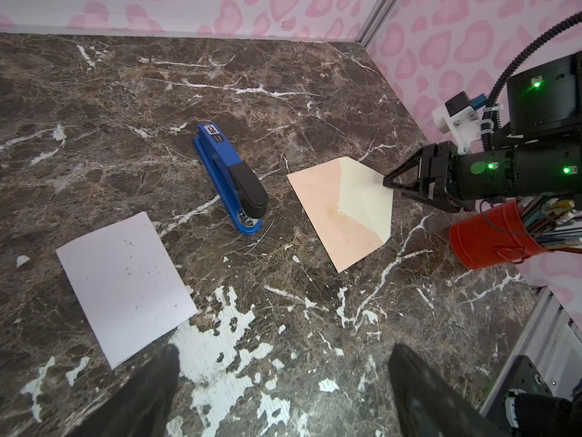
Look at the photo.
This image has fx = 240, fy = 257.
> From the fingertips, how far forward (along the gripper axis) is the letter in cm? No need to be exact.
14 cm
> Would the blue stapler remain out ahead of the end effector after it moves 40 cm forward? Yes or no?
no
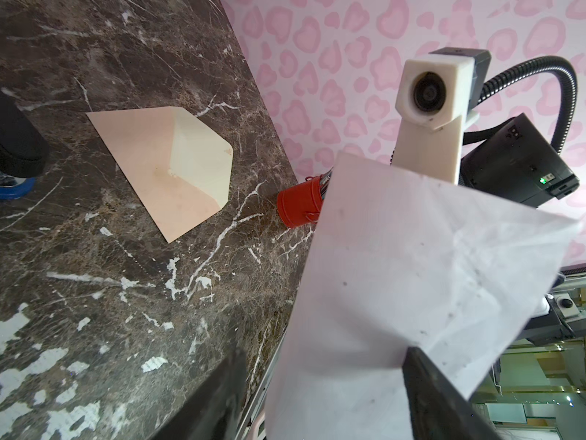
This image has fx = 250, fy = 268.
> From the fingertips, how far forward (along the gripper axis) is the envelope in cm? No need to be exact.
27 cm
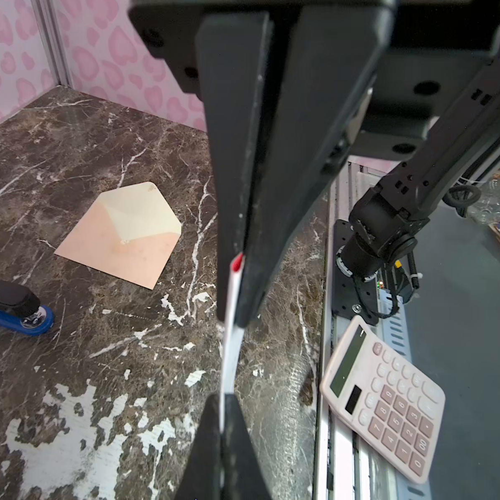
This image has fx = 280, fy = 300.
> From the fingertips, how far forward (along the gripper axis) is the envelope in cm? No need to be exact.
35 cm
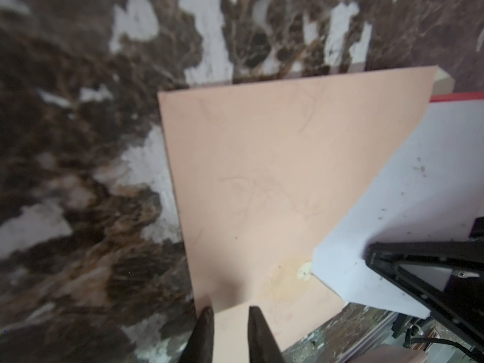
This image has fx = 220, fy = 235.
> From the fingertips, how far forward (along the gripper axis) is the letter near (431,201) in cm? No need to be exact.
3 cm
